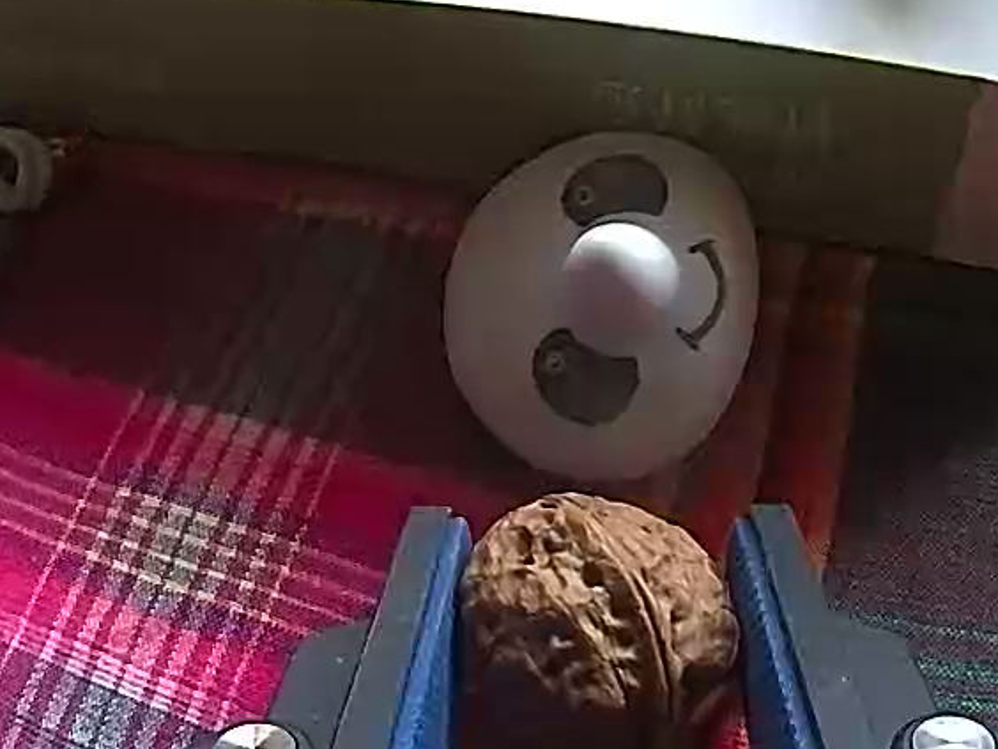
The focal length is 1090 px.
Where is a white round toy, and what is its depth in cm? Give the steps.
Pixel: (609, 275)
Edge pixels: (445, 307), (758, 307)
Span in the image = 758 − 445 = 313 px
Physical span ≈ 4.0 cm
Depth = focal length × physical span / span in the image = 1090 × 4.0 / 313 = 13.9 cm
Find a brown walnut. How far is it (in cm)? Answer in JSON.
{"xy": [598, 643], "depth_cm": 10.3}
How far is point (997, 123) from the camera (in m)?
0.13
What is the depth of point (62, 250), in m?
0.17
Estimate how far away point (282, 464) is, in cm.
14.0
